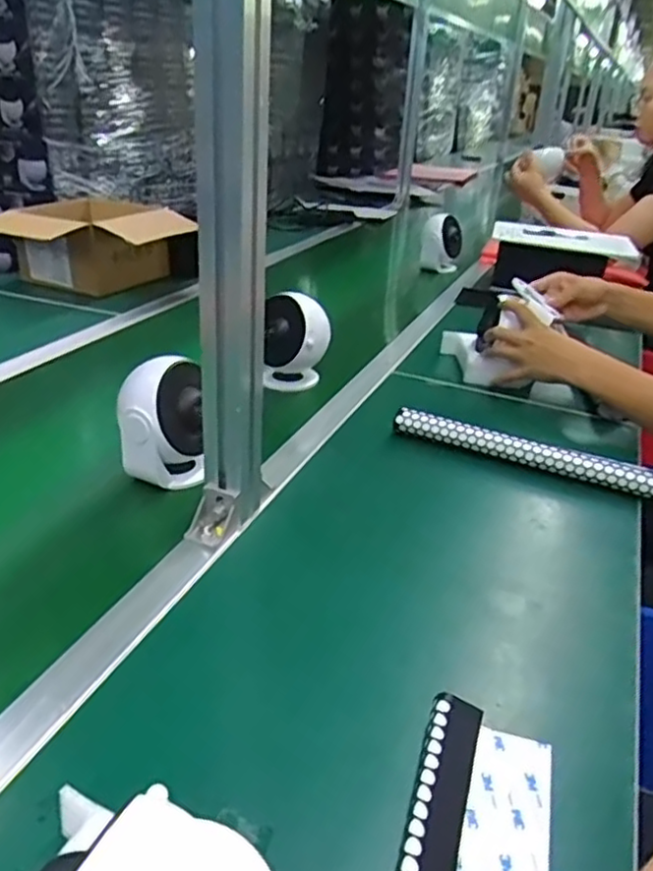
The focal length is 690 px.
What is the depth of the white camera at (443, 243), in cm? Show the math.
Endpoints: (440, 213), (440, 274)
Real size: about 13.6 cm
Apparent size = 274 - 213 = 61 px
Distance = focal length * real size / apparent size = 690 * 13.6 / 61 = 153.8 cm
